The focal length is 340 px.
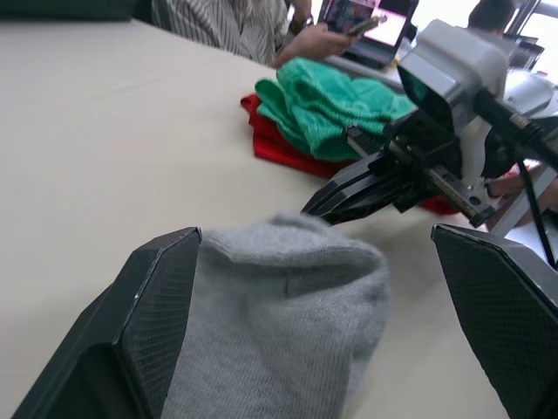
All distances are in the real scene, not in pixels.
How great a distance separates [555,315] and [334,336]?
70mm

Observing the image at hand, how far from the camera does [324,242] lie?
13.9 cm

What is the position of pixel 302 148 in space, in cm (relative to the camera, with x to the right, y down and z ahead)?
(2.4, -5.8, 33.7)

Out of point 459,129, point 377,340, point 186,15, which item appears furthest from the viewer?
point 186,15

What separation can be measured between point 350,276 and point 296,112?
23.0 cm

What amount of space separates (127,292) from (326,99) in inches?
11.79

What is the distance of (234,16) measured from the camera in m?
0.823

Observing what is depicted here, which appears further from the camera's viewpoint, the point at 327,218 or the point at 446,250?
the point at 327,218

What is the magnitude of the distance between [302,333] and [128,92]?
0.338 meters

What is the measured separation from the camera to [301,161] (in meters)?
0.327

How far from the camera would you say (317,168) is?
32.6 centimetres

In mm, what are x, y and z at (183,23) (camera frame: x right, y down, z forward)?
(-225, -438, 806)

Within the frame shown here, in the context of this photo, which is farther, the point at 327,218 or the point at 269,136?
the point at 269,136

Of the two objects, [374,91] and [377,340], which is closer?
[377,340]

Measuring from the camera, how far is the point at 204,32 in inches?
33.02

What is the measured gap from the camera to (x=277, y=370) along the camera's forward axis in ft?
0.388

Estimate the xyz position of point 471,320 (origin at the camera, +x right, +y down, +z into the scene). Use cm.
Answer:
(4.6, 2.7, 8.1)

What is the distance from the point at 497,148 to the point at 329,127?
145mm

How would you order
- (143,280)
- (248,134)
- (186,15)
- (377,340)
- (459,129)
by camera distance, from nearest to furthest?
(143,280) < (377,340) < (459,129) < (248,134) < (186,15)

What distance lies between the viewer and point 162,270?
0.073m

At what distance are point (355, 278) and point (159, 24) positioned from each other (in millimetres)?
853

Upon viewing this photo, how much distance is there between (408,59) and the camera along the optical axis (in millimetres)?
188

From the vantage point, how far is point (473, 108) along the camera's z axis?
0.591ft
